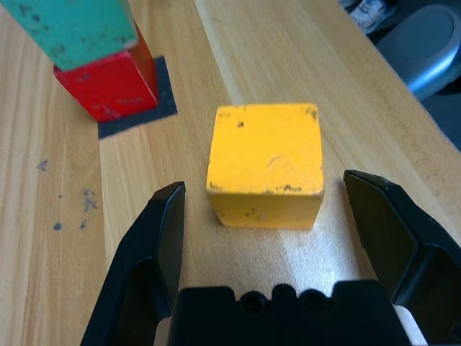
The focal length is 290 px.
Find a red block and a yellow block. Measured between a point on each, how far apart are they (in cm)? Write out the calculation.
Red block: at (116, 86), depth: about 15.3 cm
Yellow block: at (264, 179), depth: about 9.8 cm
Gap in the image plane: about 8.8 cm
Depth gap = 15.3 - 9.8 = 5.5 cm
Distance = sqrt(gap in the image plane^2 + depth gap^2) = sqrt(8.8^2 + 5.5^2) = 10.4 cm
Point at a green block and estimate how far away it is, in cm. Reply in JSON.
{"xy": [77, 32], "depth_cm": 12.4}
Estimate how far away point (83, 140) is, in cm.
16.8
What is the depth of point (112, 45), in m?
0.134
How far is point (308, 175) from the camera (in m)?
0.096
